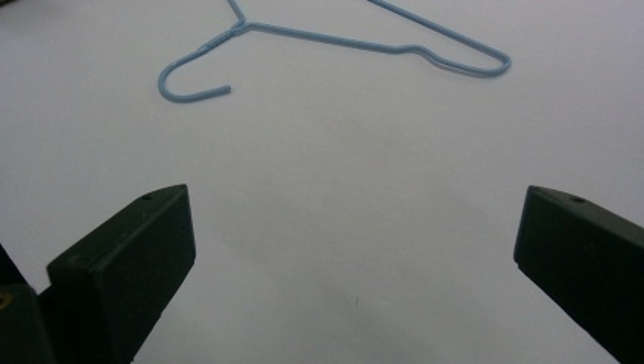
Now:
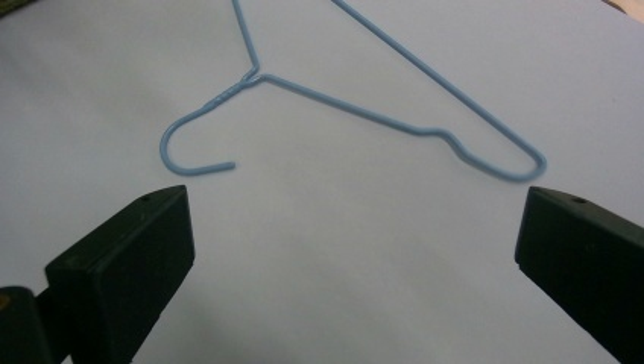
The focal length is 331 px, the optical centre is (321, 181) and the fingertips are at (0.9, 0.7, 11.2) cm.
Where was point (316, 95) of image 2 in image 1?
[299, 33]
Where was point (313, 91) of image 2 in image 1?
[296, 30]
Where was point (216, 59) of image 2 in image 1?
[205, 18]
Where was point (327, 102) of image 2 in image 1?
[309, 38]
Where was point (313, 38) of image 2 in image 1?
out of view
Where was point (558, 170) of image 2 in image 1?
[522, 64]
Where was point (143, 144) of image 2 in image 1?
[142, 84]
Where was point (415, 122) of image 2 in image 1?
[390, 42]
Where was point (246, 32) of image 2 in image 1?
out of view
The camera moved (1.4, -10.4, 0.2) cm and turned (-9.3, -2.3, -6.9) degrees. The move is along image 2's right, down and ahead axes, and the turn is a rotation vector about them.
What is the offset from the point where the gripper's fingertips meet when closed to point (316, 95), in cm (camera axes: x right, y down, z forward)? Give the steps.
Same point in image 1: (299, 33)
Lens distortion: small
With the camera's turn undone = (299, 33) rotated by (9.3, 2.3, 6.9) degrees = (334, -38)
Shift in y = -38 - 95 = -133 px
Pixels from centre = -38 - 181 = -219 px
Depth = (focal length * move down - pixels from centre * move ahead) / shift = (331 * (-10.4) - (-219) * 0.2) / (-133) = (-3442.4 - (-43.8)) / (-133) = -3398.6 / (-133) = 25.6 cm
Right of the camera = (x - centre x) * depth / focal length = (316 - 321) * 25.6 / 331 = -0.4 cm
Down from the camera = (y - centre y) * depth / focal length = (95 - 181) * 25.6 / 331 = -6.7 cm
Offset = (right, down, depth) - fingertips = (-0.4, -6.7, 25.6) - (0.9, 0.7, 11.2) = (-1.3, -7.4, 14.4) cm
Would the fingertips close on that exact spot? no
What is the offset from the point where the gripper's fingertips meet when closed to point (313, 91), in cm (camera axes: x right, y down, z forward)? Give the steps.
Same point in image 1: (296, 30)
Lens distortion: small
With the camera's turn undone = (296, 30) rotated by (9.3, 2.3, 6.9) degrees = (331, -42)
Shift in y = -42 - 91 = -133 px
Pixels from centre = -42 - 181 = -223 px
Depth = (focal length * move down - pixels from centre * move ahead) / shift = (331 * (-10.4) - (-223) * 0.2) / (-133) = (-3442.4 - (-44.6)) / (-133) = -3397.8 / (-133) = 25.5 cm
Right of the camera = (x - centre x) * depth / focal length = (313 - 321) * 25.5 / 331 = -0.6 cm
Down from the camera = (y - centre y) * depth / focal length = (91 - 181) * 25.5 / 331 = -6.9 cm
Offset = (right, down, depth) - fingertips = (-0.6, -6.9, 25.5) - (0.9, 0.7, 11.2) = (-1.5, -7.6, 14.3) cm
Would the fingertips close on that exact spot? no
